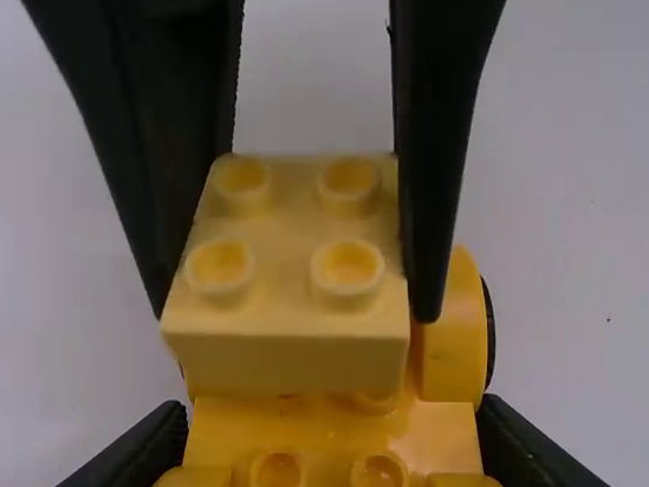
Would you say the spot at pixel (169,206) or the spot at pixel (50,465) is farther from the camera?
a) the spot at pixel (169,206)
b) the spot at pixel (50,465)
b)
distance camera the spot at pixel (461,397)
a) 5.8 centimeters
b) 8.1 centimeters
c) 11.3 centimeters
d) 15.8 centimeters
b)
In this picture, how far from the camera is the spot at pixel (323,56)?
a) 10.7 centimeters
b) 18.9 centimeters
b)
